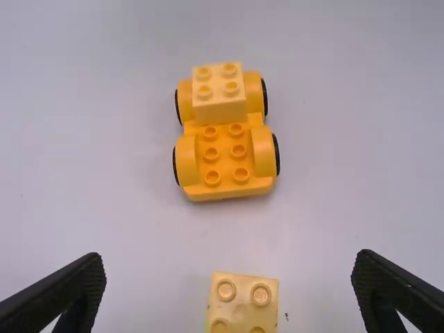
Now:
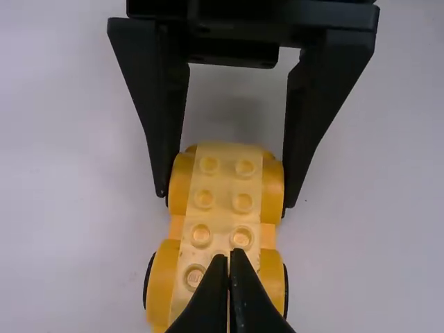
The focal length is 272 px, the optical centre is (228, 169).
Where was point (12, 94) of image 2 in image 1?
[60, 73]
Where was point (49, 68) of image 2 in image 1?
[85, 52]
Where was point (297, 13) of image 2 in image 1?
moved
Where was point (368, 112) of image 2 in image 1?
[349, 41]
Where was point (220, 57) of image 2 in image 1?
moved
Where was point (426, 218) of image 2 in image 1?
[408, 107]
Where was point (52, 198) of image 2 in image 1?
[105, 135]
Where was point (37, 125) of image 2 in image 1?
[84, 91]
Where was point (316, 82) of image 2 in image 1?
out of view
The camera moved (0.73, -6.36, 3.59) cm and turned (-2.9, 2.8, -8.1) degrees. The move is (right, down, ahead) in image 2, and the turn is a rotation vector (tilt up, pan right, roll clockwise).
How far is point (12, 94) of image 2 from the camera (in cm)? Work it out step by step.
In image 1: (60, 73)
Lens distortion: small
With the camera's turn undone = (60, 73) rotated by (2.9, -2.8, 8.1) degrees = (54, 29)
Disparity in y = 29 - 94 = -65 px
Pixels from centre = 29 - 169 = -140 px
Depth = (focal length * move down - pixels from centre * move ahead) / disparity = (272 * (-6.36) - (-140) * 3.59) / (-65) = (-1729.92 - (-502.6)) / (-65) = -1227.32 / (-65) = 18.9 cm
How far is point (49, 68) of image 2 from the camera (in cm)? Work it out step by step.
In image 1: (85, 52)
Lens distortion: small
With the camera's turn undone = (85, 52) rotated by (2.9, -2.8, 8.1) degrees = (84, 11)
Disparity in y = 11 - 68 = -57 px
Pixels from centre = 11 - 169 = -158 px
Depth = (focal length * move down - pixels from centre * move ahead) / disparity = (272 * (-6.36) - (-158) * 3.59) / (-57) = (-1729.92 - (-567.22)) / (-57) = -1162.7 / (-57) = 20.4 cm
